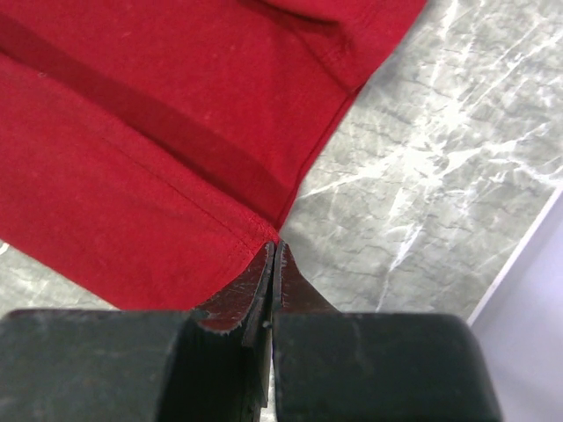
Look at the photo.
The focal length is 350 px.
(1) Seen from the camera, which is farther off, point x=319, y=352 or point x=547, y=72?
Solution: Point x=547, y=72 is the more distant one.
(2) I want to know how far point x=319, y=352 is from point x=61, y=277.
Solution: Straight line: 22.1 centimeters.
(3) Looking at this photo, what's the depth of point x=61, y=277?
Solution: Around 20.3 centimeters.
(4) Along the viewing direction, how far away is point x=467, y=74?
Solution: That's 19.8 centimeters.
